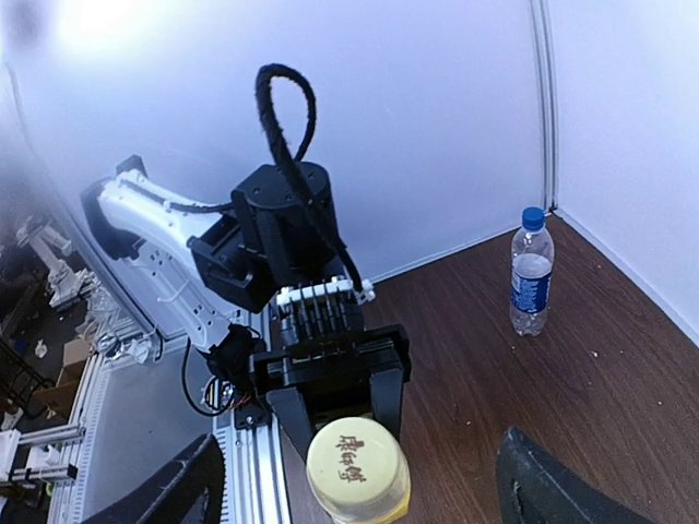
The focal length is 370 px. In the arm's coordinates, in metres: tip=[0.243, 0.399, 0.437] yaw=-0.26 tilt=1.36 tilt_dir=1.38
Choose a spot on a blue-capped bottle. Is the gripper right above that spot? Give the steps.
Blue-capped bottle: pixel (532, 242)
Where the gripper would land: below the picture
Error right in the picture: about 0.181 m
Error up in the picture: about 0.341 m
Picture right, in the arm's axes = (cos(yaw), sin(yaw)) = (cos(-0.26), sin(-0.26)) = (0.966, -0.257)
Picture up, in the arm's axes = (-sin(yaw), cos(yaw)) = (0.257, 0.966)
Move = error right * picture right + error up * picture up = 0.181 * (0.966, -0.257) + 0.341 * (0.257, 0.966) = (0.262, 0.283) m
Goal = tip + move = (0.243, 0.399) + (0.262, 0.283) = (0.505, 0.682) m
Length of the move = sqrt(0.262^2 + 0.283^2) = 0.386 m
Lined up (within 0.02 m)? 0.386 >= 0.02, so no
